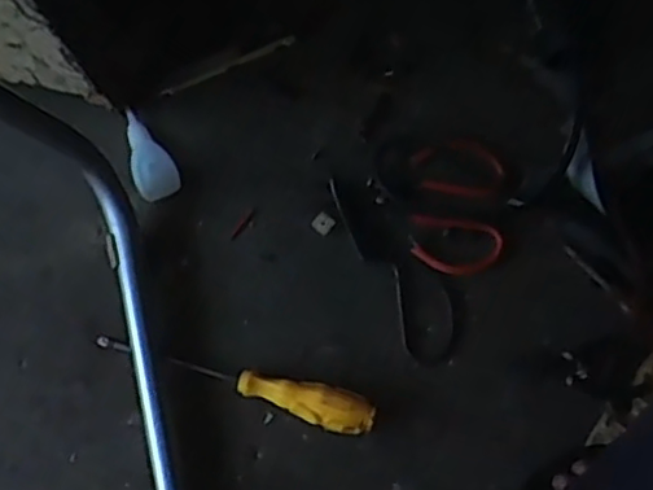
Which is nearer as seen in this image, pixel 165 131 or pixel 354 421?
pixel 354 421

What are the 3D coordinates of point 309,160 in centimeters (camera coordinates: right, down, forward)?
(-1.5, -7.2, 66.9)

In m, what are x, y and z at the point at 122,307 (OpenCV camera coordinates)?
(-0.160, 0.049, 0.621)

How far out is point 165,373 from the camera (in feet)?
1.983

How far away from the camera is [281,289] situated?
0.643 m

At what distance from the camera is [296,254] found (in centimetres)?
64.9

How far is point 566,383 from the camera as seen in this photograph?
2.067 feet

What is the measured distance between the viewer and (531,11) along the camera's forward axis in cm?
69.2

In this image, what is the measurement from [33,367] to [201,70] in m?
0.287

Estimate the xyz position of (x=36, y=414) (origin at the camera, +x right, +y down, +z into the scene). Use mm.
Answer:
(-220, 129, 606)

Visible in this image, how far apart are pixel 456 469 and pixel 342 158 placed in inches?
10.70

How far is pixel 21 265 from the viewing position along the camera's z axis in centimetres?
64.2

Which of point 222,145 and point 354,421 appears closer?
point 354,421

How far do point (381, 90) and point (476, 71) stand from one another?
0.093 m

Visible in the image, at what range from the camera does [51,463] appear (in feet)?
1.962

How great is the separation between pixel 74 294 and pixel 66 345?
0.041 m

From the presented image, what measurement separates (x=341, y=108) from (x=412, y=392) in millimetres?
251

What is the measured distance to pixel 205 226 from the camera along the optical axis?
2.133 ft

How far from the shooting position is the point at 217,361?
24.34 inches

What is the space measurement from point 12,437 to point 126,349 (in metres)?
0.104
